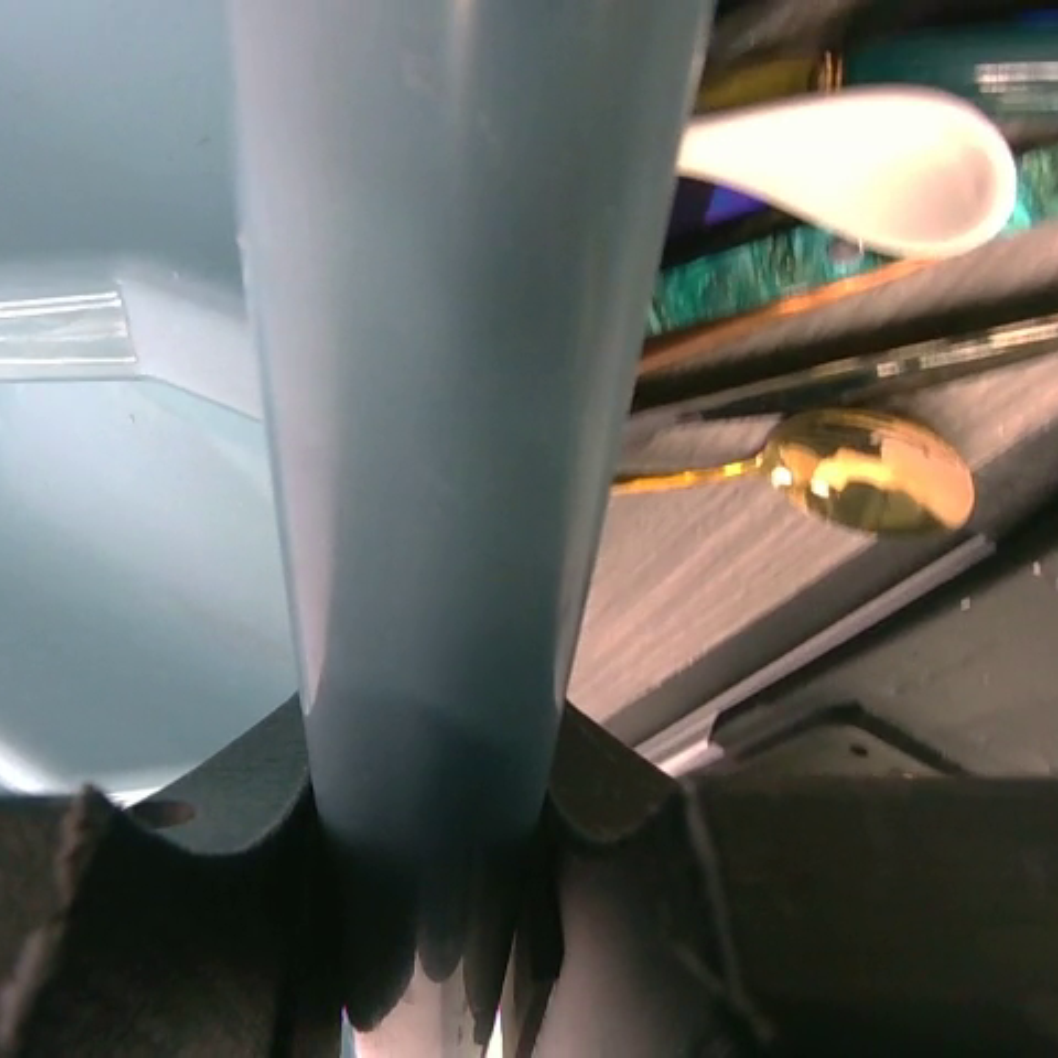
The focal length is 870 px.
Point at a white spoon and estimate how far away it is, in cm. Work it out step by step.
Pixel: (898, 166)
Edge pixels: (846, 89), (846, 236)
Size in the image = 236 - 89 = 147 px
Actual size ≈ 2.2 cm
Distance from the camera = focal length × actual size / size in the image = 870 × 2.2 / 147 = 13.0 cm
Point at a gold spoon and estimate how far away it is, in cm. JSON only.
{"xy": [869, 472], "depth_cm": 19.2}
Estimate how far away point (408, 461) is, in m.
0.06
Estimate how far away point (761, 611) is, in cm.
27.1
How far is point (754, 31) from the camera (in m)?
0.15
